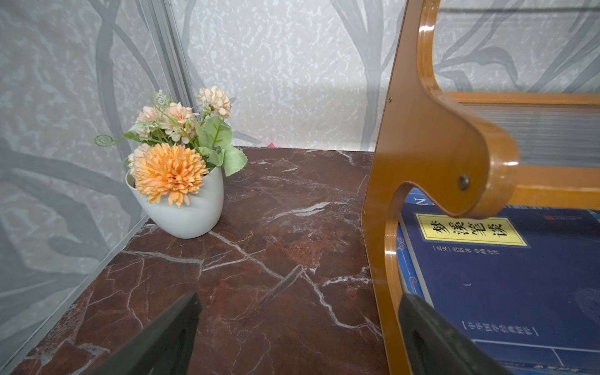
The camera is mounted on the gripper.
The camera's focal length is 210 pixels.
**Suppose another picture is butted against this photo's left edge. Is the dark blue book nearer that shared border than the opposite edge?**
no

**From the camera's perspective, should a hand pushing the dark blue book sideways toward the gripper start on its right or left side?**
right

